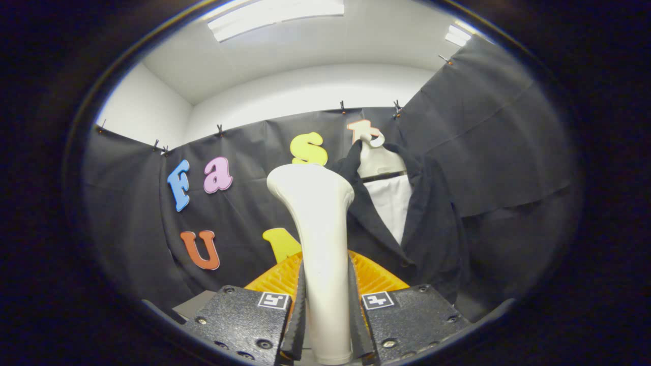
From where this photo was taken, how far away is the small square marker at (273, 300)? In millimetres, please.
58 millimetres
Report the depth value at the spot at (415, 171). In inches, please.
14.6 inches
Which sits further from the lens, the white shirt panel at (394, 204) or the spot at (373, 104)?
The spot at (373, 104)
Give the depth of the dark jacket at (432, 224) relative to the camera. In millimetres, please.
336 millimetres
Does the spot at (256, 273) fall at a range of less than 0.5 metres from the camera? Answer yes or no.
No
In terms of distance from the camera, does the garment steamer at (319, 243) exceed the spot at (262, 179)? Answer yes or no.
No
